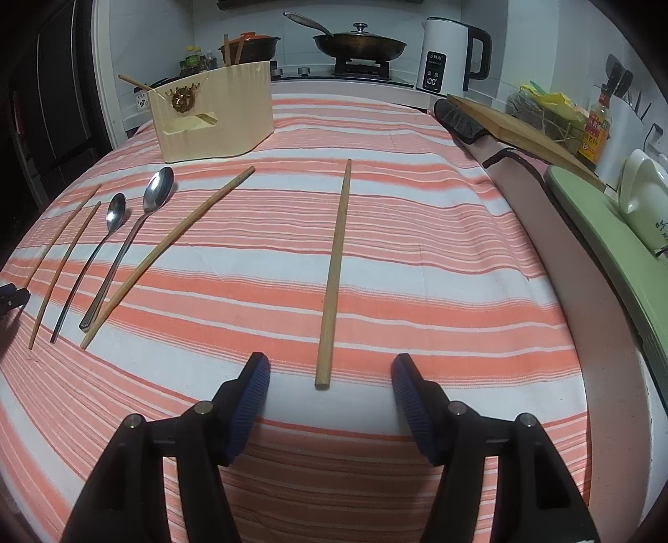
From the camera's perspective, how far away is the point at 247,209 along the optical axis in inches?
8.14

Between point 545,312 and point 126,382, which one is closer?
point 126,382

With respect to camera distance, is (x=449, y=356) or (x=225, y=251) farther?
(x=225, y=251)

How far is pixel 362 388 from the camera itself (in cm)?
11.6

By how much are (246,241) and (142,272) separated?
8.9cm

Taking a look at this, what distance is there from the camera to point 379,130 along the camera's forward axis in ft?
1.144

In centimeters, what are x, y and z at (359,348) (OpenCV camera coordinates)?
(1.5, 3.1, 12.9)

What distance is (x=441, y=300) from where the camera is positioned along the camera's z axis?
0.480 ft

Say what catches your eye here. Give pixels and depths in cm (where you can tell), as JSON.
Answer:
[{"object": "white kettle", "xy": [446, 54]}, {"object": "holder", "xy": [212, 116], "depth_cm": 24.3}, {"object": "pan", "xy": [358, 41]}, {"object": "wooden board", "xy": [517, 134], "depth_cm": 20.2}, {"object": "green tray", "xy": [606, 234]}, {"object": "long chopstick", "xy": [336, 267], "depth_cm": 16.4}]

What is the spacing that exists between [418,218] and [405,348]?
0.119 m

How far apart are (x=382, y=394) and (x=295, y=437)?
46 mm

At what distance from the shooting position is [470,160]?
285 millimetres

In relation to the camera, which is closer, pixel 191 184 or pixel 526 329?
pixel 526 329

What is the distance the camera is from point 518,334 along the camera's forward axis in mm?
124

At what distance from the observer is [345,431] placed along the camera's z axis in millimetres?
103

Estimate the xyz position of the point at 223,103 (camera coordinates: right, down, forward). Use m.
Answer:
(-0.128, -0.223, 0.231)

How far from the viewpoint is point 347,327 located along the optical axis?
13.7cm

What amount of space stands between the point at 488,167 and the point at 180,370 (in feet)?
1.165
